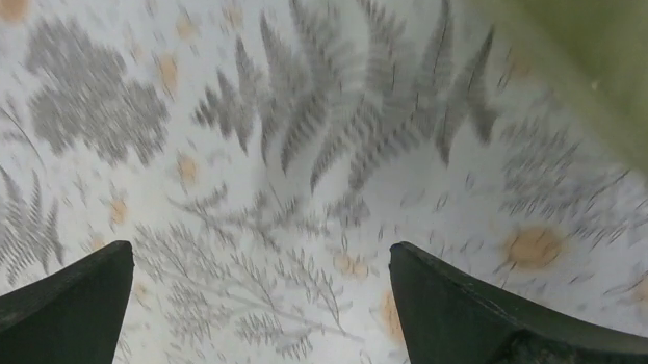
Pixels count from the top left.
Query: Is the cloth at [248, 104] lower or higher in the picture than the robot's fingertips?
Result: higher
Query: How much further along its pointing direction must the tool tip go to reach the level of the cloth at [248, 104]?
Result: 113 mm
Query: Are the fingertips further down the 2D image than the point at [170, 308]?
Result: no
